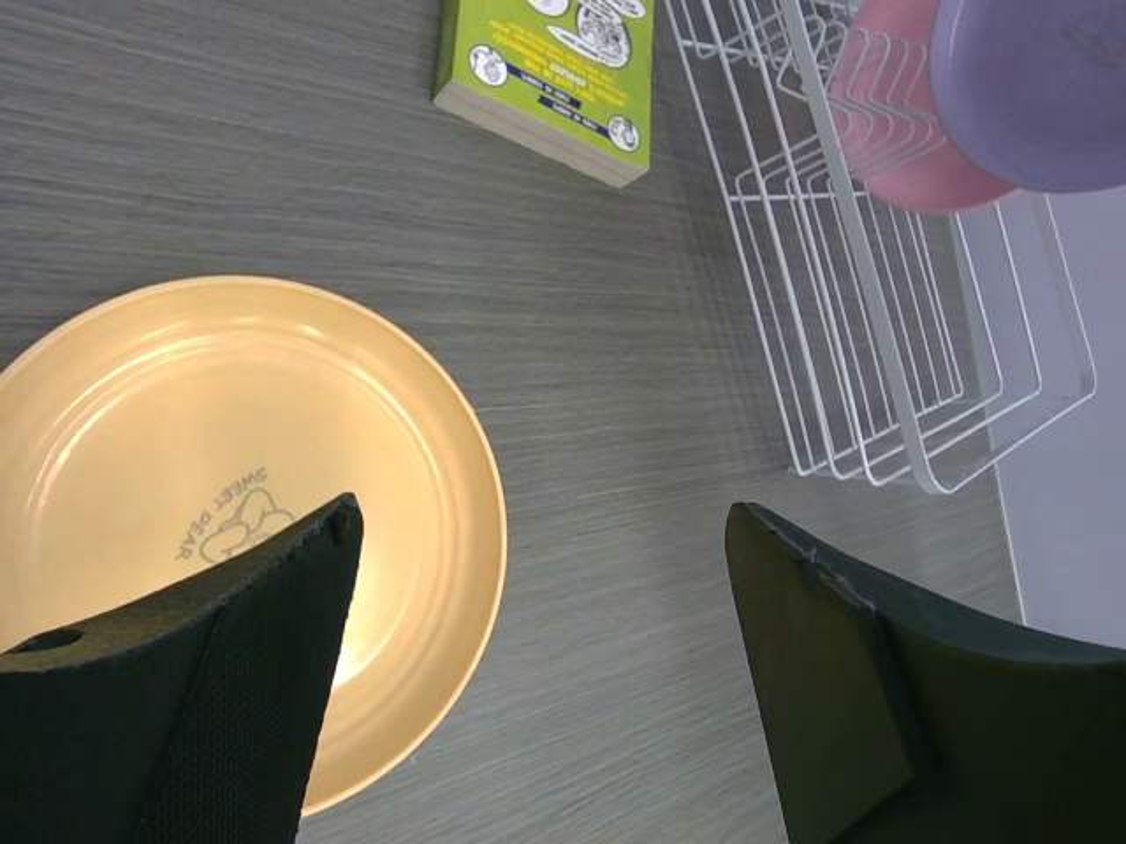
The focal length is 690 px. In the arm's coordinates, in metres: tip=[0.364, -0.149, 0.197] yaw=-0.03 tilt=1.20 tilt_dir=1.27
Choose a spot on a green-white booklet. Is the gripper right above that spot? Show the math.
Green-white booklet: pixel (553, 74)
Spot straight below the gripper: (311, 552)
Gap right in the picture ≈ 0.099 m
Gap up in the picture ≈ 0.264 m
Picture right, in the arm's axes = (cos(yaw), sin(yaw)) = (cos(-0.03), sin(-0.03)) = (1.000, -0.030)
Picture up, in the arm's axes = (-sin(yaw), cos(yaw)) = (0.030, 1.000)
Move = gap right × picture right + gap up × picture up = 0.099 × (1.000, -0.030) + 0.264 × (0.030, 1.000) = (0.107, 0.261) m
New position = tip + move = (0.364, -0.149) + (0.107, 0.261) = (0.471, 0.112) m
Distance to move = √(0.107² + 0.261²) = 0.282 m
Lined up (within 0.02 m)? 0.282 ≥ 0.02, so no
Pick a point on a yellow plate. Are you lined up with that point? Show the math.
Yellow plate: pixel (194, 412)
Spot straight below the gripper: (311, 552)
Gap right in the picture ≈ -0.053 m
Gap up in the picture ≈ 0.050 m
Picture right, in the arm's axes = (cos(yaw), sin(yaw)) = (cos(-0.03), sin(-0.03)) = (1.000, -0.030)
Picture up, in the arm's axes = (-sin(yaw), cos(yaw)) = (0.030, 1.000)
Move = gap right × picture right + gap up × picture up = -0.053 × (1.000, -0.030) + 0.050 × (0.030, 1.000) = (-0.051, 0.052) m
New position = tip + move = (0.364, -0.149) + (-0.051, 0.052) = (0.313, -0.097) m
Distance to move = √((-0.051)² + 0.052²) = 0.073 m
Lined up (within 0.02 m)? 0.073 ≥ 0.02, so no
